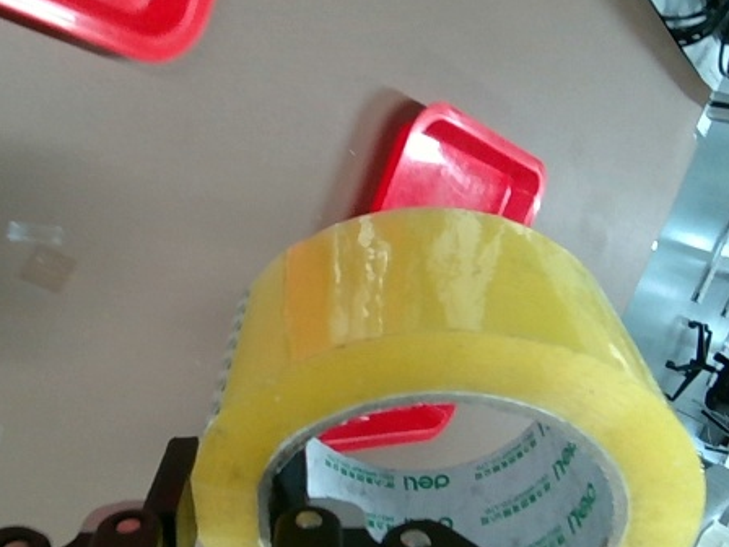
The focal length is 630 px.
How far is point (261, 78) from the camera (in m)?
0.446
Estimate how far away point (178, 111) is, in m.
0.411
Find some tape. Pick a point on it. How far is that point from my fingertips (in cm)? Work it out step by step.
Where the fingertips would meet: at (235, 473), depth ≈ 16.4 cm
Tape: at (409, 305), depth ≈ 11.7 cm
Ahead = object depth - fingertip depth = 11.7 - 16.4 = -4.7 cm
Right of the fingertips ≈ 3.5 cm
Down from the fingertips ≈ -4.9 cm
Straight-line distance = sqrt(ahead^2 + right^2 + down^2) = sqrt((-4.7)^2 + 3.5^2 + (-4.9)^2) = 7.6 cm
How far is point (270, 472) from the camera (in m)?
0.130
